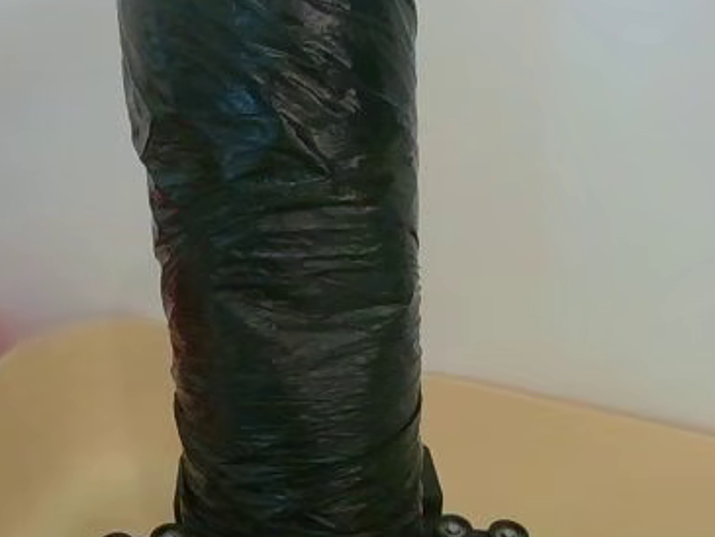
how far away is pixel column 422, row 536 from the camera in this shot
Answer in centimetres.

13.9 cm.

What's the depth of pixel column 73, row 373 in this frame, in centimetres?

29.3 cm.

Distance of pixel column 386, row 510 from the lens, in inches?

5.0 in.

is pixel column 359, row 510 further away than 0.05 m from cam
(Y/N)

Y.

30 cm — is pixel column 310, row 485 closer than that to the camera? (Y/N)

Y.

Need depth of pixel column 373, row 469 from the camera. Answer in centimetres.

12.2 cm.

